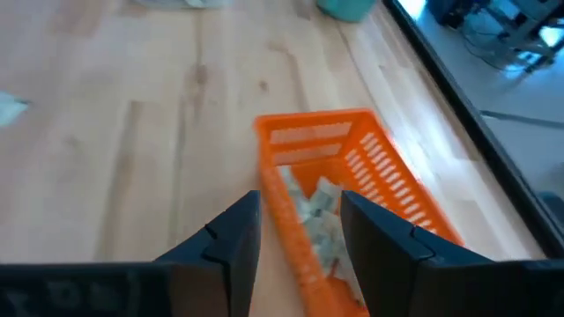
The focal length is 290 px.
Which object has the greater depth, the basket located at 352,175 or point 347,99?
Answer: point 347,99
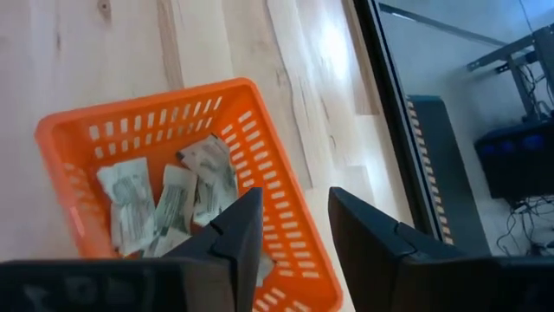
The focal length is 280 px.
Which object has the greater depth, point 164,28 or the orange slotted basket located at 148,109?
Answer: point 164,28
